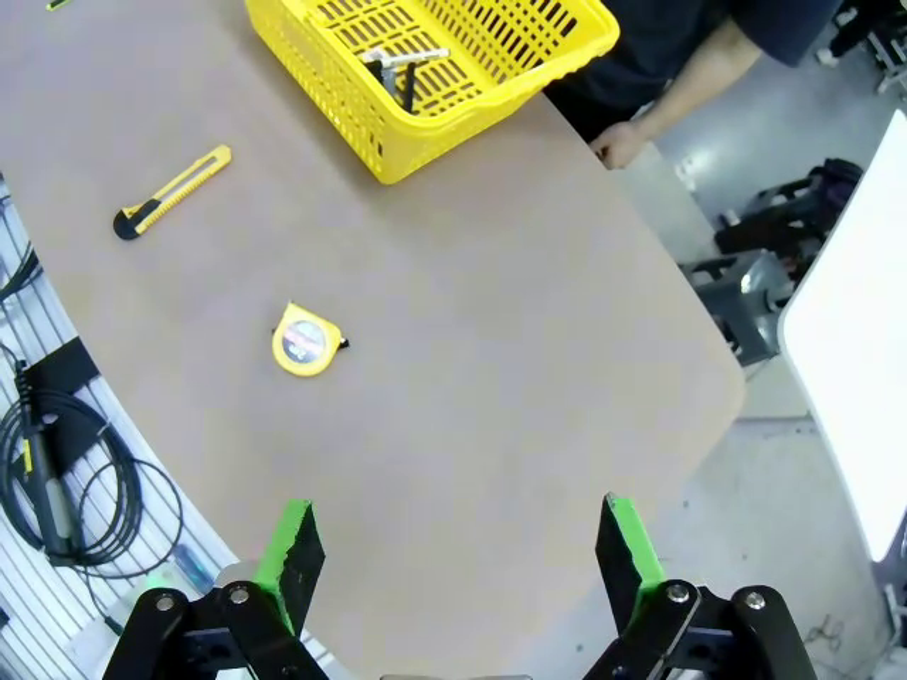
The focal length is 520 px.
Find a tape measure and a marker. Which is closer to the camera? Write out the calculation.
Tape measure: pixel (305, 342), depth ≈ 45.7 cm
Marker: pixel (404, 58), depth ≈ 50.8 cm
Comparison: 45.7 < 50.8
Closer to the camera: tape measure
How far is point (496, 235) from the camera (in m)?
0.543
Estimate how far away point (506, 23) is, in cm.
48.2
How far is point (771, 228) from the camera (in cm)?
157.2
